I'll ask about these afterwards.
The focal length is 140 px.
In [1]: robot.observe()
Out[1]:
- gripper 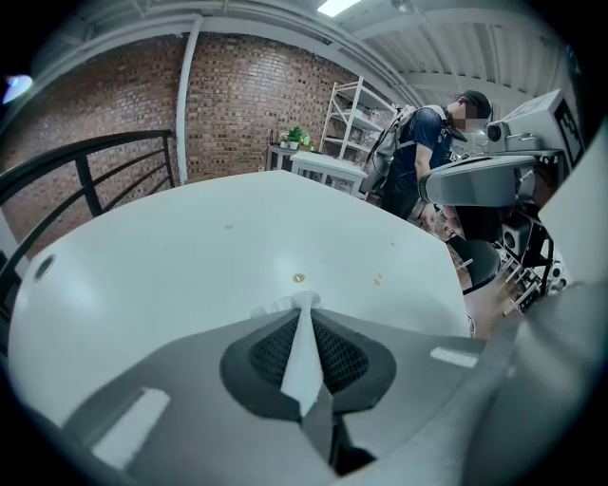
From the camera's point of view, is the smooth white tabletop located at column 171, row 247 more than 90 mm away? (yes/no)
Yes
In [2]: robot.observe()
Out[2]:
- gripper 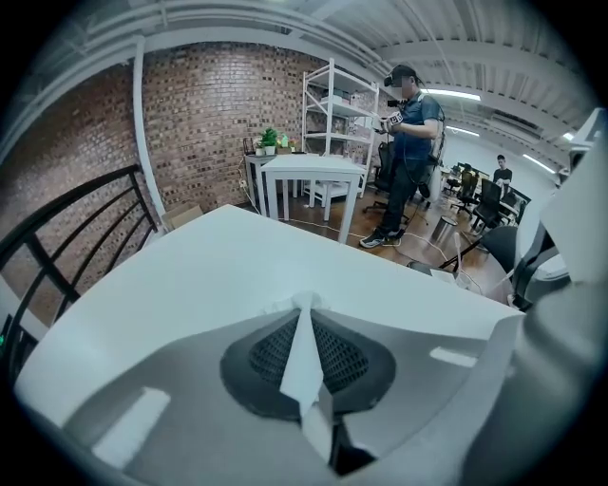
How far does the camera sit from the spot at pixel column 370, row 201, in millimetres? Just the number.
2404
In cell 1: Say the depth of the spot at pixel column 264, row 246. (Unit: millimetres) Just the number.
171
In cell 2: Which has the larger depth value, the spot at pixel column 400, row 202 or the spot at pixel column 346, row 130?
spot at pixel column 346, row 130
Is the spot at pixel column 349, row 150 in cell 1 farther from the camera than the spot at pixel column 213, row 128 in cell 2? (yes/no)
Yes
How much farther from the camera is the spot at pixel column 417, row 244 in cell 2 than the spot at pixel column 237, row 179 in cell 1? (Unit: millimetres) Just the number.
1105
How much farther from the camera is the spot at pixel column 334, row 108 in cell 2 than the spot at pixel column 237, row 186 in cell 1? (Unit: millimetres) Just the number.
1239
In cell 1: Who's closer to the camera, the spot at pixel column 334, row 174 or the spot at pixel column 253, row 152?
spot at pixel column 334, row 174
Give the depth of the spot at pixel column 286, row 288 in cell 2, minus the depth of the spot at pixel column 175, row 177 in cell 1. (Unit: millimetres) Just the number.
-1400
